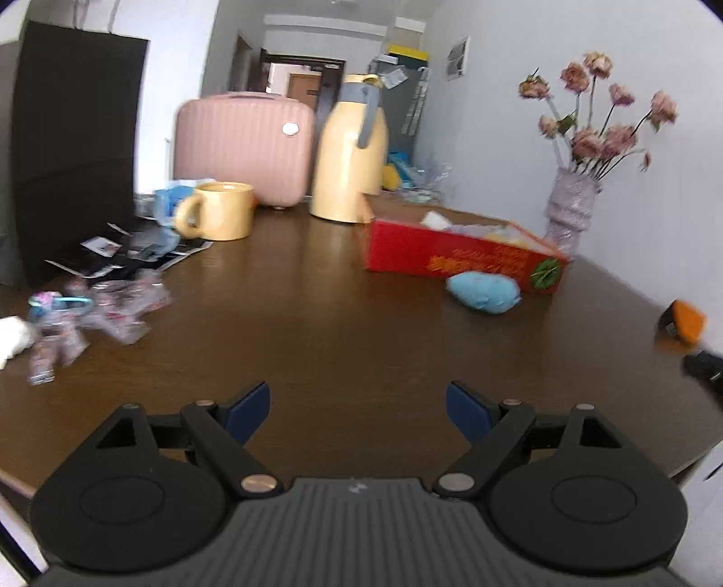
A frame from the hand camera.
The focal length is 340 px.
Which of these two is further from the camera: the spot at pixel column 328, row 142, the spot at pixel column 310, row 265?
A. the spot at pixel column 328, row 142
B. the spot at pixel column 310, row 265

A. the spot at pixel column 328, row 142

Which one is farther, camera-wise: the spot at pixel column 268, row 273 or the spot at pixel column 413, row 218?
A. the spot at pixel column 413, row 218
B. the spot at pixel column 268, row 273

A. the spot at pixel column 413, row 218

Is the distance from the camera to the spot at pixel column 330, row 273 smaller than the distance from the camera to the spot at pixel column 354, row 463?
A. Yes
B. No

B. No

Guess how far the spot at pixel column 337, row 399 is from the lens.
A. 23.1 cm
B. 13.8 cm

A. 23.1 cm

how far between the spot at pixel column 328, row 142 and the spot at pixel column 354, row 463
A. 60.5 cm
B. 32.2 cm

A. 60.5 cm

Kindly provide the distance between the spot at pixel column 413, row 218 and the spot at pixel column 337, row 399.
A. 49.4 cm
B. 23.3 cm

A. 49.4 cm

